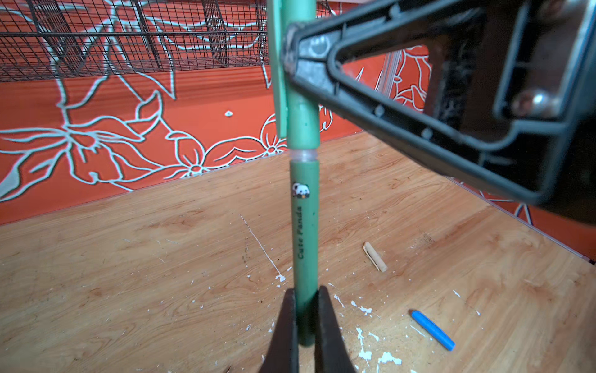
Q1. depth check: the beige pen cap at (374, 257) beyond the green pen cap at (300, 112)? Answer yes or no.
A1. Yes.

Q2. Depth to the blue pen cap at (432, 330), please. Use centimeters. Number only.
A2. 30.3

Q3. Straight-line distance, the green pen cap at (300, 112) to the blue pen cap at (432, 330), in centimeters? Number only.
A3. 37.4

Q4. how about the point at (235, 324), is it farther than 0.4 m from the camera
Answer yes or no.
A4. No.

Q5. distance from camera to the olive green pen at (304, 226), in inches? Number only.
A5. 3.2

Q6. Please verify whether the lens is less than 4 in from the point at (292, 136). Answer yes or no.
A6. Yes.

